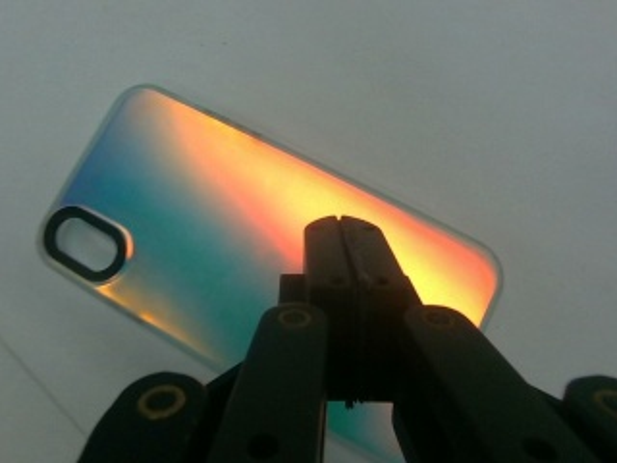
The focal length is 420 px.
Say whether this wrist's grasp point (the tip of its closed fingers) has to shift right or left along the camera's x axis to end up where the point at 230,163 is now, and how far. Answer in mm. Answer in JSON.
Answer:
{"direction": "left", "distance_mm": 35}

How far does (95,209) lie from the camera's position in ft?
0.499

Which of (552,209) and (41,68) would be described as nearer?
(552,209)

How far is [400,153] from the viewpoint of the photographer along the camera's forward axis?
0.150 m

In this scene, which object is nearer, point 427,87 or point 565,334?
point 565,334

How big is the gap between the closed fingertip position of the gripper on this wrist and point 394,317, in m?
0.038

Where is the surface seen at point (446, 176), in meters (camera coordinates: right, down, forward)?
(0.048, -0.019, 0.147)

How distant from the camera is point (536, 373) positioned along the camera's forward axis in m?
0.132

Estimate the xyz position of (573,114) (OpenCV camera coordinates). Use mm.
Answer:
(94, -41, 149)

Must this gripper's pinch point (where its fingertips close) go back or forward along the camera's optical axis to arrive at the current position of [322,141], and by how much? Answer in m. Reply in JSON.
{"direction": "forward", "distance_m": 0.040}

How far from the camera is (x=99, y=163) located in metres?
0.156

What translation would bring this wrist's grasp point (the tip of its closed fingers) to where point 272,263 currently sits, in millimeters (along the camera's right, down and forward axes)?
(-19, 5, 32)

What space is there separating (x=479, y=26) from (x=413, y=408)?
14.8 centimetres

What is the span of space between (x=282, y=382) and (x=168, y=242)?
4.11 inches

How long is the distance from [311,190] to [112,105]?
0.086 metres

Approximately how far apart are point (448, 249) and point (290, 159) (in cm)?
6.3

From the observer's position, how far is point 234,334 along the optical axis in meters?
0.141

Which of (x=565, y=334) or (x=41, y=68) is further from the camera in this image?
(x=41, y=68)

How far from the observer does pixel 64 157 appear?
159mm

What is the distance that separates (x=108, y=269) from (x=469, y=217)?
0.418 feet

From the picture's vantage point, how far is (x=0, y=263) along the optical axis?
151 millimetres

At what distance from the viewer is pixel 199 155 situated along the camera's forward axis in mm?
154

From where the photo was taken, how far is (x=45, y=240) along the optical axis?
0.151m

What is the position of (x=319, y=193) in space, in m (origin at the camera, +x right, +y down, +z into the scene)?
(0.004, -0.013, 0.148)

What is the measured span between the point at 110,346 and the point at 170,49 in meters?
0.115
